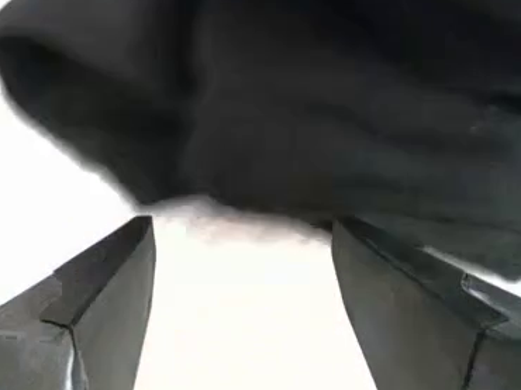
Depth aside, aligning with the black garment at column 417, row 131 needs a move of 0.06m right and 0.01m up.
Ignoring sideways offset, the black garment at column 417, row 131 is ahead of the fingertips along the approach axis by 0.04m.
